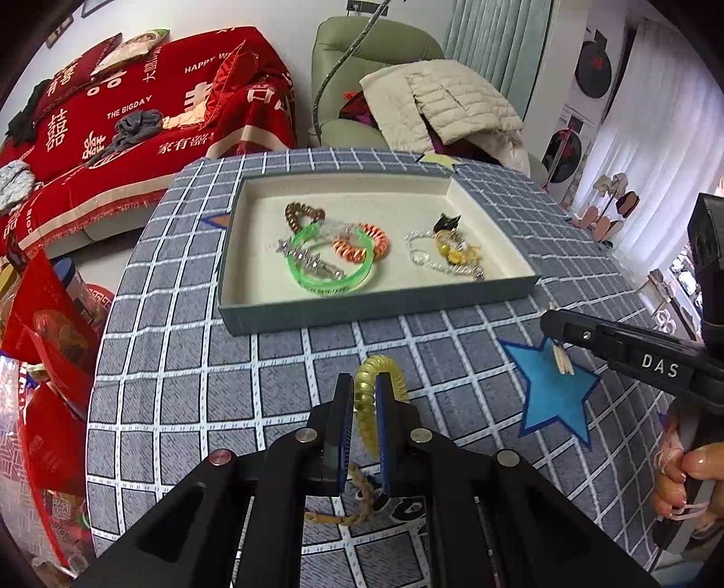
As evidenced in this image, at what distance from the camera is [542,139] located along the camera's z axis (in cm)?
112.4

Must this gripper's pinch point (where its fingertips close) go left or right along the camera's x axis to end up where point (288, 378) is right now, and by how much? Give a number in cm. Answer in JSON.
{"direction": "left", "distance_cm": 5.2}

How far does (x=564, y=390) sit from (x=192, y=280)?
1.169ft

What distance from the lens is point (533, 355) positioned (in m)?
0.219

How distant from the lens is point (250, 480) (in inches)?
2.38

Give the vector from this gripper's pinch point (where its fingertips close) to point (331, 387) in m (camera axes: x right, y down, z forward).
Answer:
(-0.022, 0.018, 0.051)

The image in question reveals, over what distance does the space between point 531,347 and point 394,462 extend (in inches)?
8.39

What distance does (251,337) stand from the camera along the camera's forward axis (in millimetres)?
198

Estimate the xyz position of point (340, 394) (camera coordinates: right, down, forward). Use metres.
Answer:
(-0.009, 0.031, 0.099)

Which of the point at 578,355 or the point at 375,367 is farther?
the point at 578,355

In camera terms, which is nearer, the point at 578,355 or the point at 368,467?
the point at 368,467

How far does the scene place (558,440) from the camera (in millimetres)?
168

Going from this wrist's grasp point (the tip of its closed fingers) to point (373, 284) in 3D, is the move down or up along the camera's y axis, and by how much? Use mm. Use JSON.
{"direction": "up", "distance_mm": 57}

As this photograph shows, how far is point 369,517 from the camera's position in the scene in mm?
131

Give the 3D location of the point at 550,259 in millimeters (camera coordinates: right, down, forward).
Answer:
(258, -70, 324)

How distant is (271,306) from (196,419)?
0.309 ft

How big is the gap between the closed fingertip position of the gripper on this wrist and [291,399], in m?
0.068

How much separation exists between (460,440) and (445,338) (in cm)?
8.4

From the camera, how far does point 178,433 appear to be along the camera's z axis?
0.466 ft

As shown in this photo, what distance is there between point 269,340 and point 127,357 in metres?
0.129

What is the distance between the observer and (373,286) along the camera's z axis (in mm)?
241

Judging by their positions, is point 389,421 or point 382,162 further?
point 382,162

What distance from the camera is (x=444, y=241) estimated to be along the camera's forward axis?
0.925 ft

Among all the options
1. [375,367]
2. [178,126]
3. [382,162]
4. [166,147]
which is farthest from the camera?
[178,126]

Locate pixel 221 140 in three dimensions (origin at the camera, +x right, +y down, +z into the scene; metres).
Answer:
(-0.466, -0.546, 0.693)

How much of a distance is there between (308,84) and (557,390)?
175.2cm

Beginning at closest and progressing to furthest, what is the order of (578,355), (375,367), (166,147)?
1. (375,367)
2. (578,355)
3. (166,147)
